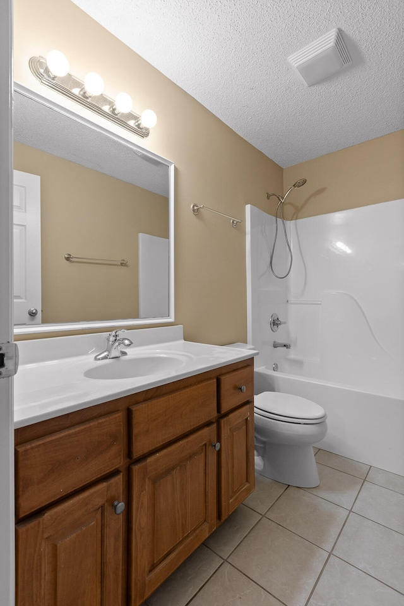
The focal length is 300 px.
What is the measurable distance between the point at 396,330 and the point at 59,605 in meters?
2.47

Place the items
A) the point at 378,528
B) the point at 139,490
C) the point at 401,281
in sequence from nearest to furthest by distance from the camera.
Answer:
the point at 139,490
the point at 378,528
the point at 401,281

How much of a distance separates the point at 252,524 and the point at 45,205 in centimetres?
171

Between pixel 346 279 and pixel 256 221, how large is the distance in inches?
36.5

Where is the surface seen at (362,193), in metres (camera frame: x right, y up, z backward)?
(1.33, 0.91, -2.46)

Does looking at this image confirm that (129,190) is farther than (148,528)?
Yes

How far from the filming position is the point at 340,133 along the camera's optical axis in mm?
2314

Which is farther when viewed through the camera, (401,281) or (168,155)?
(401,281)

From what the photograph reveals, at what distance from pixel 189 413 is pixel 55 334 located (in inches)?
25.3

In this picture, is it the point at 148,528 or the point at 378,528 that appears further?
the point at 378,528

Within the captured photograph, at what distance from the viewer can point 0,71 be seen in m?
0.50

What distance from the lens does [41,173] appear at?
3.92ft

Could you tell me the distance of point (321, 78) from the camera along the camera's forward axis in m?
1.71

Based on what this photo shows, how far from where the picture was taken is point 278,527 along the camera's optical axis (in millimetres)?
1397

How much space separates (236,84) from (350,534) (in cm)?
245

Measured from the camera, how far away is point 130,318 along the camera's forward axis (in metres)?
1.50

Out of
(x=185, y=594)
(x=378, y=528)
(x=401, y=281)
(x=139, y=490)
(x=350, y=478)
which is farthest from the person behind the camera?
(x=401, y=281)

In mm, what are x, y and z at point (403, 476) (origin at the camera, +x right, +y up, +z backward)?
(1232, -1062, -1817)

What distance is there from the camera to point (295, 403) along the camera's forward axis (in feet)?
5.83

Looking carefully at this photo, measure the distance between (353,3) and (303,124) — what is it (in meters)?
0.88

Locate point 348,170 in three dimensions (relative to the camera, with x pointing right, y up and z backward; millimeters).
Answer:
(1248, 1135, -2533)

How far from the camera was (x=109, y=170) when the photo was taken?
1.43 meters

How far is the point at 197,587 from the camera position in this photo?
1.10 m
